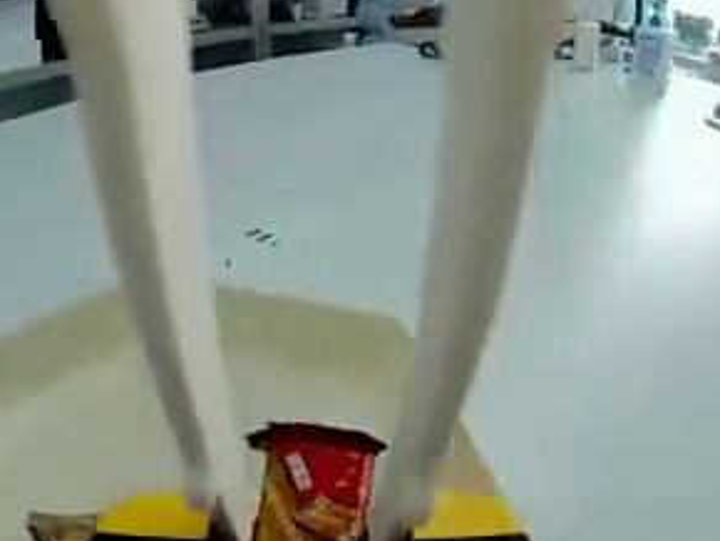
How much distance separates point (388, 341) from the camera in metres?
0.187

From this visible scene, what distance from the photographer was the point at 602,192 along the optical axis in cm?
41.6

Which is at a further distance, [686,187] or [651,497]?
[686,187]

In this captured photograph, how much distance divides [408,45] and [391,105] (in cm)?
67.0

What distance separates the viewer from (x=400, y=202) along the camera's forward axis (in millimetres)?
377

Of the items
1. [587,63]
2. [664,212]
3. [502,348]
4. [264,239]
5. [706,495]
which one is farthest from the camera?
[587,63]

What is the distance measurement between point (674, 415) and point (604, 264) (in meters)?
0.131

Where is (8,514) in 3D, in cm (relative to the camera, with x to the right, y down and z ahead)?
(-11.4, 8.3, 13.1)

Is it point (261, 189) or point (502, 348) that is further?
point (261, 189)

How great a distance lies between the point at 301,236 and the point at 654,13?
1049mm

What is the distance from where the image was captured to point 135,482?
0.154 metres

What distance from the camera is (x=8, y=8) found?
1389 millimetres

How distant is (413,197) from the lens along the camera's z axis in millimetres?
385

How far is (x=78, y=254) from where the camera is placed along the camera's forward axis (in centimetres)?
29.4

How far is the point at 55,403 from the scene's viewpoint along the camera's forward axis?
17.6cm

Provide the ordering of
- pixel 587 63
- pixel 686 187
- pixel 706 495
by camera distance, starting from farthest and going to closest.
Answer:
pixel 587 63 > pixel 686 187 > pixel 706 495

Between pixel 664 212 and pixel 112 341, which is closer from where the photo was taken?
pixel 112 341

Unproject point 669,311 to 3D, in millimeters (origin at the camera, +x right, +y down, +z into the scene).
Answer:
(181, 24, 267)

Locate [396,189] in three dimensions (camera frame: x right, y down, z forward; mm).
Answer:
(28, -61, 394)

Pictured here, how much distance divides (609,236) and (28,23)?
1980 millimetres

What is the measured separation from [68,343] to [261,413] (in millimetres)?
86

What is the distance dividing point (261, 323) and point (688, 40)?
383.3cm

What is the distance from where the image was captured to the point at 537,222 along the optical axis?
35.8cm
